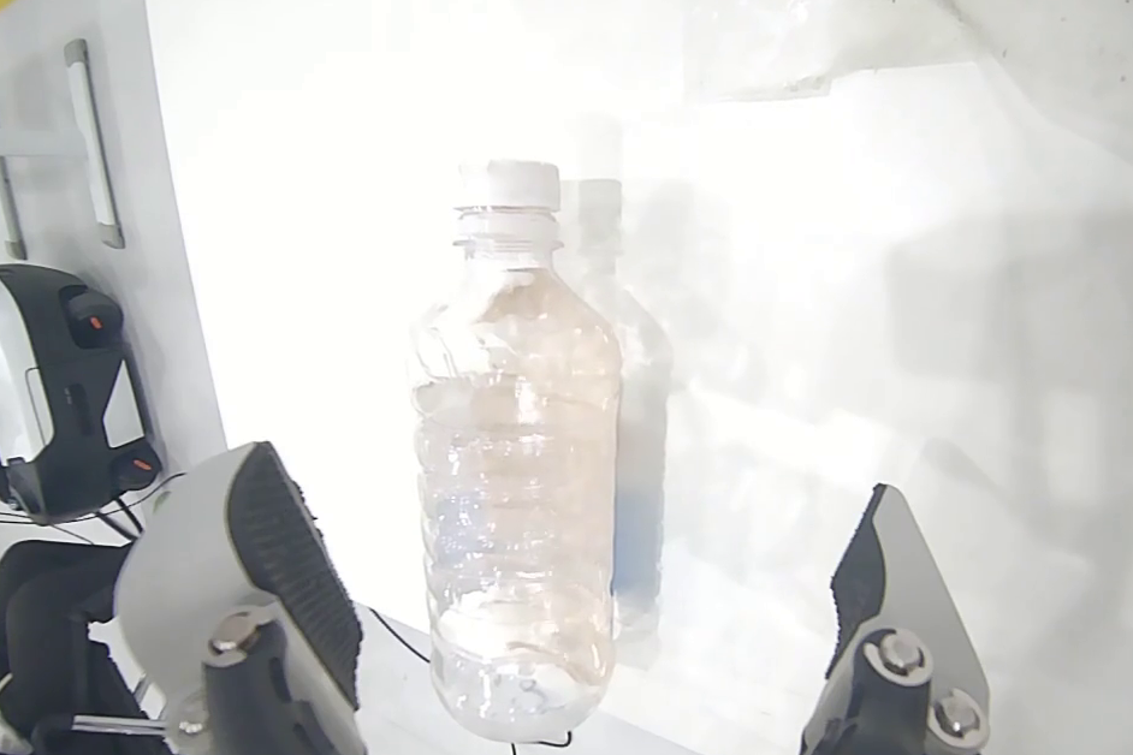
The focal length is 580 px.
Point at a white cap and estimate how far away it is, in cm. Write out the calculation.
Pixel: (498, 184)
Endpoints: (463, 184), (560, 186)
Span in pixels = sqrt((560 - 463)^2 + (186 - 184)^2) = 97 px
Actual span: about 2.6 cm
Distance from the camera = focal length * actual span / span in pixels = 580 * 2.6 / 97 = 15.5 cm
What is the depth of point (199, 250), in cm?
28.8
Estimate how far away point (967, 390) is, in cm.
14.6
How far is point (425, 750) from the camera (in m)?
1.49
